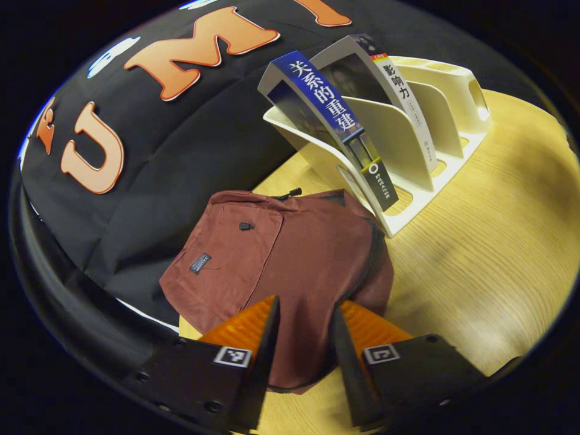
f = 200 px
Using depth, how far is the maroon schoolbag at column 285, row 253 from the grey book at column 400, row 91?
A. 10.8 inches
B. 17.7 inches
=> A. 10.8 inches
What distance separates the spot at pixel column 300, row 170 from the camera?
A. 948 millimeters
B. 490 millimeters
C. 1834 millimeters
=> B. 490 millimeters
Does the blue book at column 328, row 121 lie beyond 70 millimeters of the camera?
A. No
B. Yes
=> B. Yes
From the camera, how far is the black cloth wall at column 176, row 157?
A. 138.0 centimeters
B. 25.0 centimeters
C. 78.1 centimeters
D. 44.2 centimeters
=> D. 44.2 centimeters
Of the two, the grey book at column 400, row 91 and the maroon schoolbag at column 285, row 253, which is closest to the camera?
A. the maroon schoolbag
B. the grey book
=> B. the grey book
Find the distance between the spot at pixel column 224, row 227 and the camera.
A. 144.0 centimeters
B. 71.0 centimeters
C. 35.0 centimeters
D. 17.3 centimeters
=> C. 35.0 centimeters
